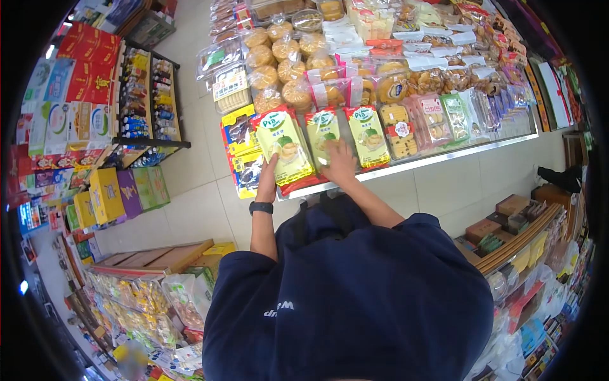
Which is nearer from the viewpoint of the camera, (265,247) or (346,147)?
(265,247)

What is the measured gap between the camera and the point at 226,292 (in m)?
0.312

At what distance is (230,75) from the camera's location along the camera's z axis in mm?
624

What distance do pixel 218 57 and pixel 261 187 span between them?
660 mm

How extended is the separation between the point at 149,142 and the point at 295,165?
129.0 centimetres

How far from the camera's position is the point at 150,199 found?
1.391 meters

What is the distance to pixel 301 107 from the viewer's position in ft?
1.922

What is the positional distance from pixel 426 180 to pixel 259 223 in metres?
1.508

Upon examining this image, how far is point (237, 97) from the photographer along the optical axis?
638mm

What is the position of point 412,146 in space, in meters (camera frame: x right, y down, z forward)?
(0.380, -0.169, 0.575)

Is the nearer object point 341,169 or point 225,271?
point 225,271

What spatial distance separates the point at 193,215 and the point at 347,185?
5.636ft

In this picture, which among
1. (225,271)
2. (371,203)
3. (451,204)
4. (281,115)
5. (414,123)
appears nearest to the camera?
(225,271)

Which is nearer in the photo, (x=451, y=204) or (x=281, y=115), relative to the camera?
(x=281, y=115)

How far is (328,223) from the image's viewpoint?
1.516 feet

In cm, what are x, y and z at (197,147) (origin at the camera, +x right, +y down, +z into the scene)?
(-97.4, -44.6, 159.4)

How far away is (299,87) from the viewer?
1.682ft

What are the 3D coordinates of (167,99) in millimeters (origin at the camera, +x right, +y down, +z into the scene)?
(-1226, -870, 1291)

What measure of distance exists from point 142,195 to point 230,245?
96.1 cm

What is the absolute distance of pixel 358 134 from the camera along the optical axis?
616 millimetres

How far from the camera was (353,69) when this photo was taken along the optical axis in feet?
1.604

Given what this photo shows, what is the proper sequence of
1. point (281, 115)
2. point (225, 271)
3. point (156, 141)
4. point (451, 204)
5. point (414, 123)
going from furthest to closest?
point (451, 204) > point (156, 141) > point (414, 123) > point (281, 115) > point (225, 271)

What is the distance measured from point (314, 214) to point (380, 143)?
1.112ft
